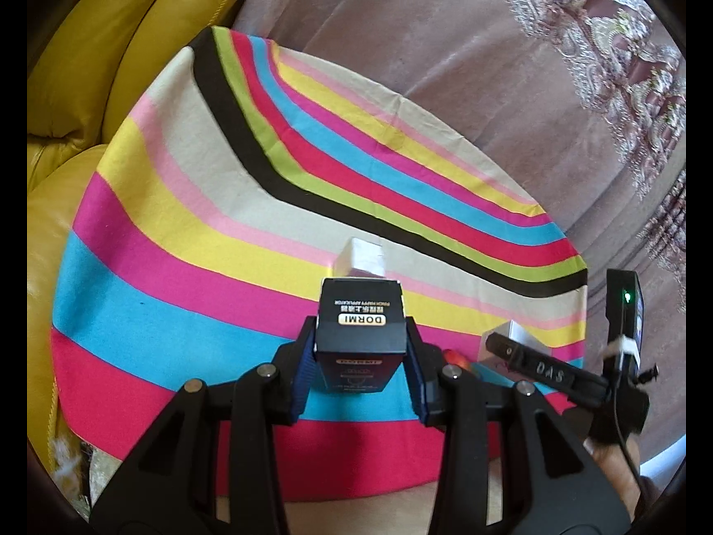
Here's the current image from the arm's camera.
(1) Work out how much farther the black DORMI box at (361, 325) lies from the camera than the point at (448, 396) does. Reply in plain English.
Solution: 0.034 m.
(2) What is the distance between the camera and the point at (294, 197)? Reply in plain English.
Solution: 0.298 m or so.
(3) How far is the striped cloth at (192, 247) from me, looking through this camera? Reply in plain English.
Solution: About 0.181 m from the camera.
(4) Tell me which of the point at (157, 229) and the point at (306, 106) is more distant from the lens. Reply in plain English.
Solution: The point at (306, 106) is farther.
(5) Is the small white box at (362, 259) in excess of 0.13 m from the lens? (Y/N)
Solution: Y
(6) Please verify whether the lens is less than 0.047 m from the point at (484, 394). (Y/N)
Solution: N
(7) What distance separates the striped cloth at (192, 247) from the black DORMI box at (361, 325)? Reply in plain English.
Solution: Just about 0.165 m.
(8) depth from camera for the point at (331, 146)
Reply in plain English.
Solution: It's 0.390 m away.
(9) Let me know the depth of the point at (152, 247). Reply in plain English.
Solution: It's about 0.148 m away.
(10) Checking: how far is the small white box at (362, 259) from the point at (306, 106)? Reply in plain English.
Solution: ~0.319 m
